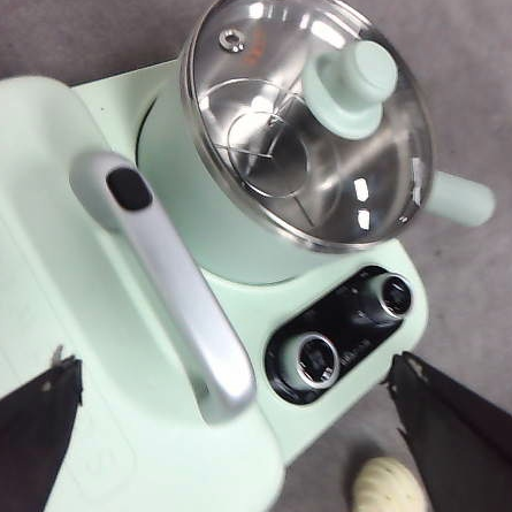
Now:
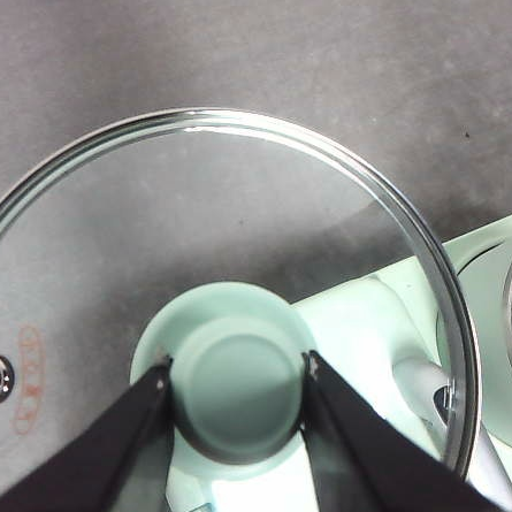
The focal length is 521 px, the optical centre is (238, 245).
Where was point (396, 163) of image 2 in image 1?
[92, 8]
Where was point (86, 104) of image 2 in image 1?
out of view
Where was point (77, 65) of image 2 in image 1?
out of view
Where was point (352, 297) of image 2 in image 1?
[17, 98]
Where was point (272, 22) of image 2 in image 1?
out of view
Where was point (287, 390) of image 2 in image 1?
moved
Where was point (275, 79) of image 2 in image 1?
out of view
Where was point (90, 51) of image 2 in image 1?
out of view
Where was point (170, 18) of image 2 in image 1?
out of view
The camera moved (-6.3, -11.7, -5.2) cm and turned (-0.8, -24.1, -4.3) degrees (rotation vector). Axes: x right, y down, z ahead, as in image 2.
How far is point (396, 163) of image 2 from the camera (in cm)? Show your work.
Match in image 1: (92, 8)
Lens distortion: small
Corrected for the turn = (92, 8) rotated by (0.8, 24.1, 4.3) degrees = (333, 2)
Shift in y = 2 - 163 = -161 px
Pixels from centre = 2 - 245 = -243 px
Depth = (focal length · move down - pixels from centre · move ahead) / shift = (521 · (-11.7) - (-243) · (-5.2)) / (-161) = (-6095.7 - 1263.6) / (-161) = -7359.3 / (-161) = 45.7 cm
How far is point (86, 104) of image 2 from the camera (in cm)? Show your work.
Match in image 1: out of view, so can't triangulate
Depth by eye ≈ 45.7 cm
